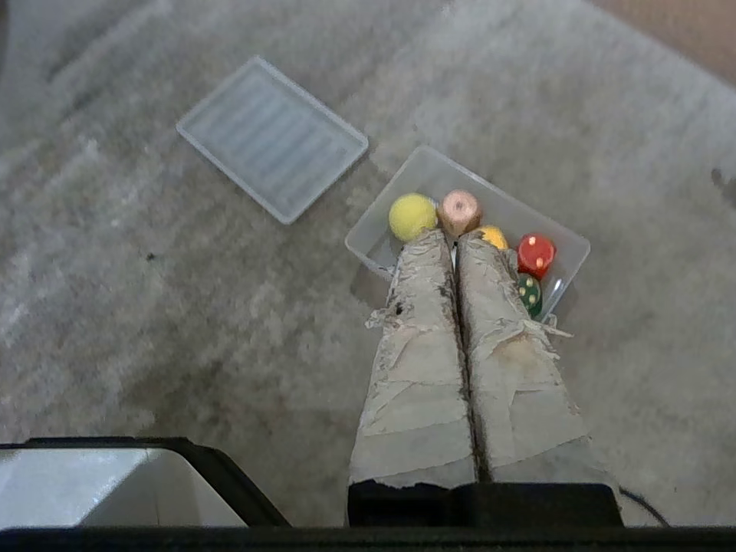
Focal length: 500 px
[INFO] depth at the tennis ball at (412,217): 0.644 m
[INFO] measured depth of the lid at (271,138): 0.778 m
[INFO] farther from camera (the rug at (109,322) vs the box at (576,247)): the rug
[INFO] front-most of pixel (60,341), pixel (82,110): pixel (60,341)
